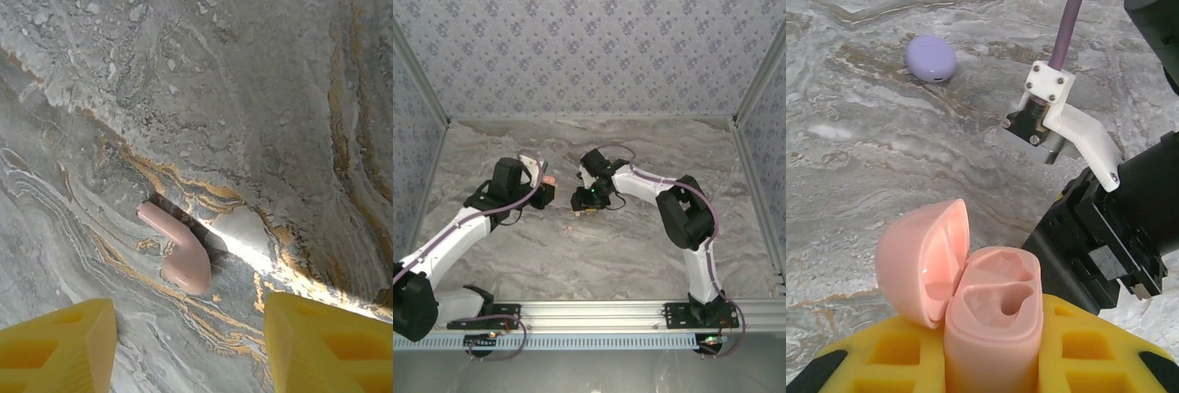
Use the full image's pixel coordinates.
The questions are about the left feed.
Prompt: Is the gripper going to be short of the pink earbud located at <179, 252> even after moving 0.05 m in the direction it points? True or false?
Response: false

